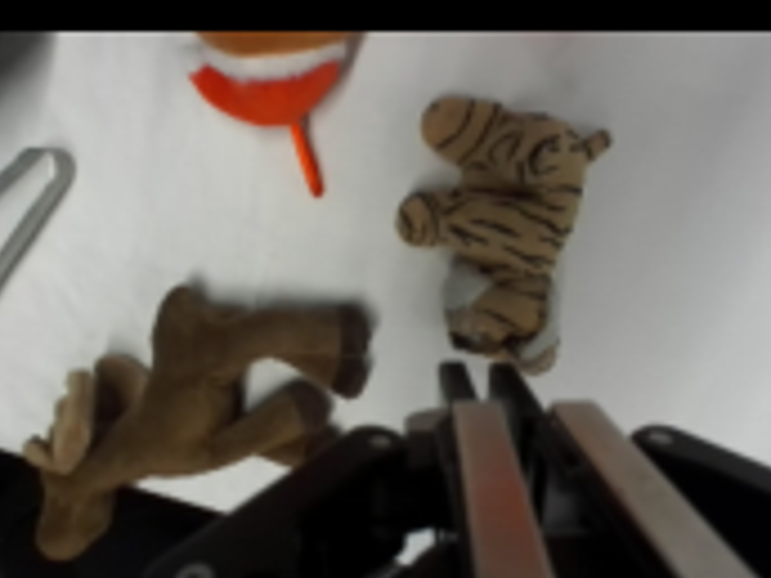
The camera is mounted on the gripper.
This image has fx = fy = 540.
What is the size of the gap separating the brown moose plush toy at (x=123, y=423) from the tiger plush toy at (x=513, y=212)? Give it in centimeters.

4.6cm

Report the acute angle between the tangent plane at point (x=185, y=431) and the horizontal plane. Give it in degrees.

2 degrees

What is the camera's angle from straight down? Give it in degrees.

15 degrees

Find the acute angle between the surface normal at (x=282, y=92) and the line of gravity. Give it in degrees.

47 degrees

